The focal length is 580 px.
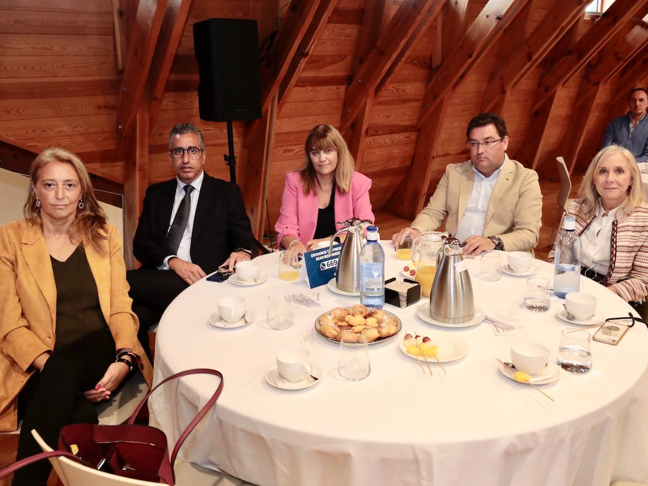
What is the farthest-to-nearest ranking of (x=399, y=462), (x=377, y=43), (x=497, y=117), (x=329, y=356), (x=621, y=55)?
(x=621, y=55) > (x=377, y=43) > (x=497, y=117) > (x=329, y=356) > (x=399, y=462)

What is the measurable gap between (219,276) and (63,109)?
2.05 meters

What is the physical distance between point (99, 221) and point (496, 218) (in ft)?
6.17

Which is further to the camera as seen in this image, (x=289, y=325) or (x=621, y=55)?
(x=621, y=55)

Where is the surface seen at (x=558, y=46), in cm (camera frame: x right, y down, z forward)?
(252, -210, 627)

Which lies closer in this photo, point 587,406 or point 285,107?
point 587,406

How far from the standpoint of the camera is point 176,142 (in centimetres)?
281

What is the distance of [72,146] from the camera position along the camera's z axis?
12.2 feet

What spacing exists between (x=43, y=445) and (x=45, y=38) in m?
2.91

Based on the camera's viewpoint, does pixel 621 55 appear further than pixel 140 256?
Yes

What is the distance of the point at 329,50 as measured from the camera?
4.57 meters

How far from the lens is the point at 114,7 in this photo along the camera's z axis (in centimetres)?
346

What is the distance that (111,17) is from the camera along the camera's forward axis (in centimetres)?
349

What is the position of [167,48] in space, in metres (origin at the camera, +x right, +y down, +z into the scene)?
(-0.92, -1.15, 3.42)

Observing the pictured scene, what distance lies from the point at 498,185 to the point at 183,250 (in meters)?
1.62

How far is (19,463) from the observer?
1031mm

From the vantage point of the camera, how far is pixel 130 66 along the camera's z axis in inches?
139

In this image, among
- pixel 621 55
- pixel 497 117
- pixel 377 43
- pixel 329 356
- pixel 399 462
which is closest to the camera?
pixel 399 462

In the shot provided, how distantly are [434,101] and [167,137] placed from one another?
2.61m

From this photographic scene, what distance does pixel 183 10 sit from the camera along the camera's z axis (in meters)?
3.22

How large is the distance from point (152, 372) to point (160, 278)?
690 mm

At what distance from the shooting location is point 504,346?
162cm

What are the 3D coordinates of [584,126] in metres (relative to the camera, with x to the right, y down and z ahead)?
(3.31, -1.49, 7.43)
